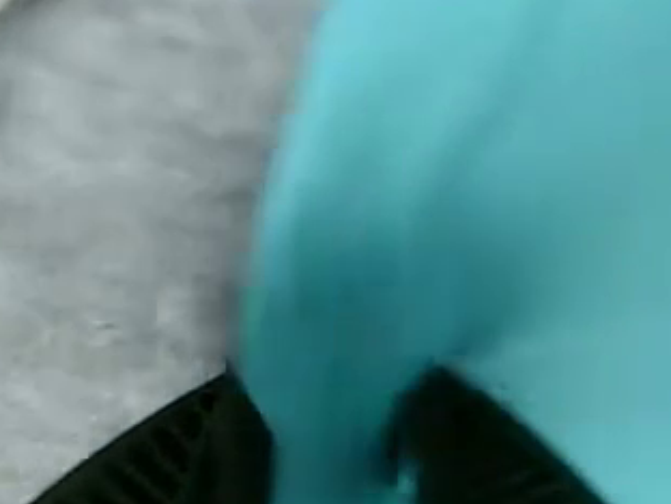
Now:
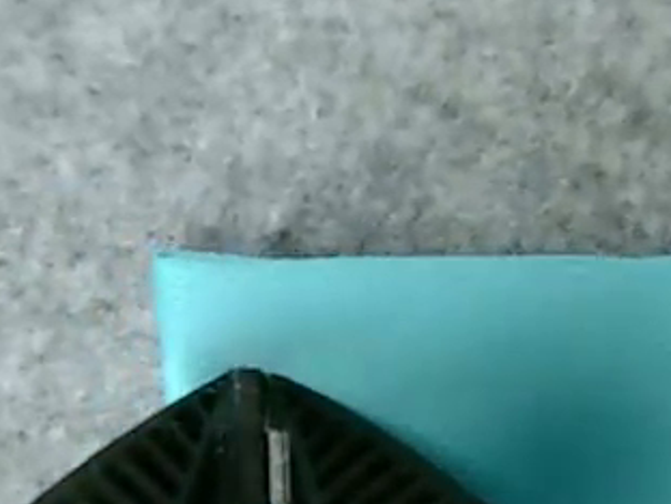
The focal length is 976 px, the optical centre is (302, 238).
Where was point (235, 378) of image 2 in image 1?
moved
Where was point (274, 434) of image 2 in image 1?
moved
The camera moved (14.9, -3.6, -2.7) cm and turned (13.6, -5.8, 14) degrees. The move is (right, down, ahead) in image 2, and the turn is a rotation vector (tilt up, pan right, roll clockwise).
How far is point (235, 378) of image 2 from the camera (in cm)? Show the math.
Same point in image 1: it moved, so can't triangulate
Estimated depth ~ 11.6 cm
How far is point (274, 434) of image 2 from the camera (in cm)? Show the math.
Same point in image 1: it moved, so can't triangulate
Estimated depth ~ 11.4 cm
